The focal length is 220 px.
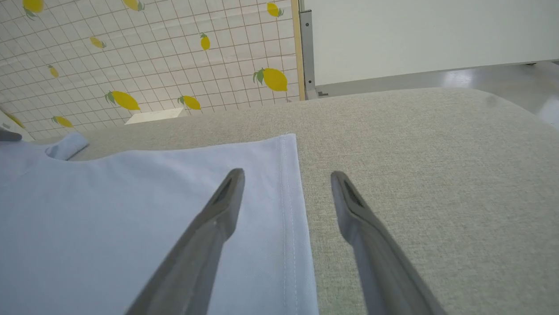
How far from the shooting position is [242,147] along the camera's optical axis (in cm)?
23.4

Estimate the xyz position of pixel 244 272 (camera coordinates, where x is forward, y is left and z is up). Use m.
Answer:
(0.144, 0.023, -0.075)

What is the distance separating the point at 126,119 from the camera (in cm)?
90.7

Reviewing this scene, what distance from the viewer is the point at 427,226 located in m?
0.152

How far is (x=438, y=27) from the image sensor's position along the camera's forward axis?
0.824 meters

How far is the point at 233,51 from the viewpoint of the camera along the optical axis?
724mm

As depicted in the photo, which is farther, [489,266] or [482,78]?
[482,78]

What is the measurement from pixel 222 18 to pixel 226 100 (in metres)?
0.276

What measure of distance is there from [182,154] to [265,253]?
0.151 m

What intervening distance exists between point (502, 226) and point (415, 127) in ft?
0.401

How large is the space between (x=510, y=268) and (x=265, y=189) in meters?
0.173

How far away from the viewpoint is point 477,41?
85.2 cm

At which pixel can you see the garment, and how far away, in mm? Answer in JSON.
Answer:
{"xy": [129, 197], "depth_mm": 208}

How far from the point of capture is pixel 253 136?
0.264m

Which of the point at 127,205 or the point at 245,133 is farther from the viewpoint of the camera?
the point at 245,133

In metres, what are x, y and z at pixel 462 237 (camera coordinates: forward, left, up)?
(0.144, -0.123, -0.054)

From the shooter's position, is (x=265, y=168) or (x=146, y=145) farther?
(x=146, y=145)

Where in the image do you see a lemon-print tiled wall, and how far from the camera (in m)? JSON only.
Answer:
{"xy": [129, 64], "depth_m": 0.751}

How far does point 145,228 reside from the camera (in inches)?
7.06
